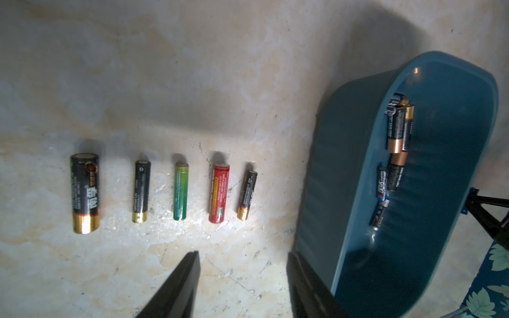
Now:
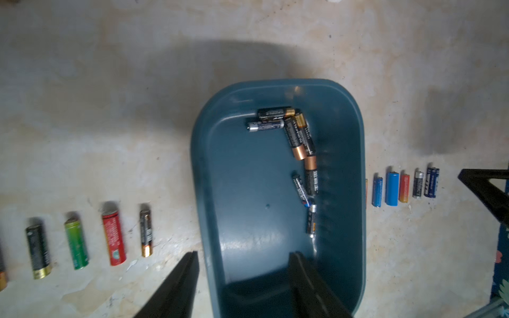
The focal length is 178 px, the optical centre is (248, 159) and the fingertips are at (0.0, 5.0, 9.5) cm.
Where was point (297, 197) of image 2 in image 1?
[374, 189]
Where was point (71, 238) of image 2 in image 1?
[180, 185]
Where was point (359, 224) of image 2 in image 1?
[448, 226]
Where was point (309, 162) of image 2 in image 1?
[398, 158]
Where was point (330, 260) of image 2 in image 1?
[390, 256]
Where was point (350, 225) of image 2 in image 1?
[431, 226]
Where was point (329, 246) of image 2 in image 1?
[392, 242]
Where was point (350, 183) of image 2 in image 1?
[446, 186]
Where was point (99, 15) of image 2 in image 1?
out of view
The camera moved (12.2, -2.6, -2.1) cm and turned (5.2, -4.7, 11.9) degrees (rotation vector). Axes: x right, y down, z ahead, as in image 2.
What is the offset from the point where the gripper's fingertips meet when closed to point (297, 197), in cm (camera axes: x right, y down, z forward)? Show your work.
In image 1: (374, 189)
Lens distortion: small
Corrected for the turn = (374, 189) rotated by (-5.2, 4.7, -11.9) degrees = (405, 178)
Parallax in x = 405 − 297 = 108 px
Pixels from centre = 405 − 248 = 157 px
Depth = (focal length × move right − pixels from centre × move ahead) / parallax = (178 × 12.2 − 157 × (-2.1)) / 108 = (2171.6 − (-329.7)) / 108 = 2501.3 / 108 = 23.2 cm
Right of the camera ≈ 6.4 cm
Down from the camera ≈ 4.7 cm
Offset = (right, down, depth) − fingertips = (6.4, 4.7, 23.2) − (0.0, 5.0, 9.5) = (6.4, -0.3, 13.7) cm
Is that point where the fingertips would close? no
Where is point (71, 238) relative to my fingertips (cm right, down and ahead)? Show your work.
In image 1: (180, 185)
Lens distortion: small
Corrected for the turn = (180, 185) rotated by (-5.2, 4.7, -11.9) degrees = (203, 213)
Parallax in x = 203 − 71 = 132 px
Pixels from centre = 203 − 248 = -45 px
Depth = (focal length × move right − pixels from centre × move ahead) / parallax = (178 × 12.2 − (-45) × (-2.1)) / 132 = (2171.6 − 94.5) / 132 = 2077.1 / 132 = 15.7 cm
Right of the camera ≈ -15.7 cm
Down from the camera ≈ 6.6 cm
Offset = (right, down, depth) − fingertips = (-15.7, 6.6, 15.7) − (0.0, 5.0, 9.5) = (-15.7, 1.6, 6.2) cm
Is that point where the fingertips would close? no
